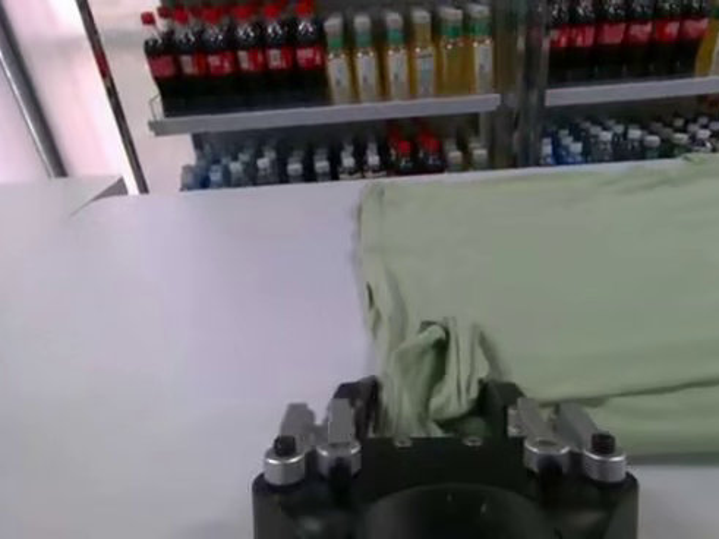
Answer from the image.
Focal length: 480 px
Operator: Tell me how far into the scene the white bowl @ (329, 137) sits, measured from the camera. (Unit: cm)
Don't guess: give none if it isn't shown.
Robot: none
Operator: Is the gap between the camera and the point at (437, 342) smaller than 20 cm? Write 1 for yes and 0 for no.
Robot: 0
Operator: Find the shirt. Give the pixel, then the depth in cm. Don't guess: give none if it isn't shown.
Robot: (435, 374), 24.4 cm
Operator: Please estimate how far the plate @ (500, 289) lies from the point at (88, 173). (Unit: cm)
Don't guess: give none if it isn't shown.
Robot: none
